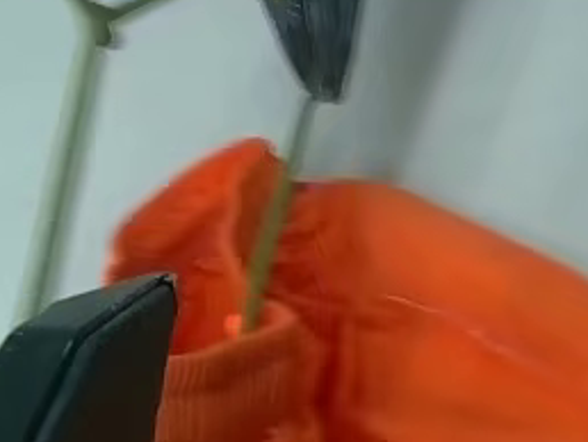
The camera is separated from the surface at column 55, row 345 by 0.079 m.
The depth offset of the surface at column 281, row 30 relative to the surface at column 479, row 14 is -0.075 m.
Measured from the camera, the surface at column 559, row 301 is 0.285 m away.
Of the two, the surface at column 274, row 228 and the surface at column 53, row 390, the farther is the surface at column 274, row 228.
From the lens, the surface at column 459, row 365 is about 0.290 m away.
